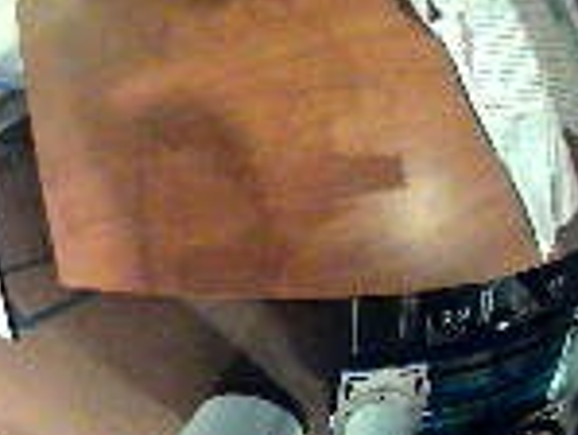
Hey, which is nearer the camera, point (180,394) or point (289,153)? Point (289,153).
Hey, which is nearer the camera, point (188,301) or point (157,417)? Point (188,301).
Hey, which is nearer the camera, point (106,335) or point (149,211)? Point (149,211).
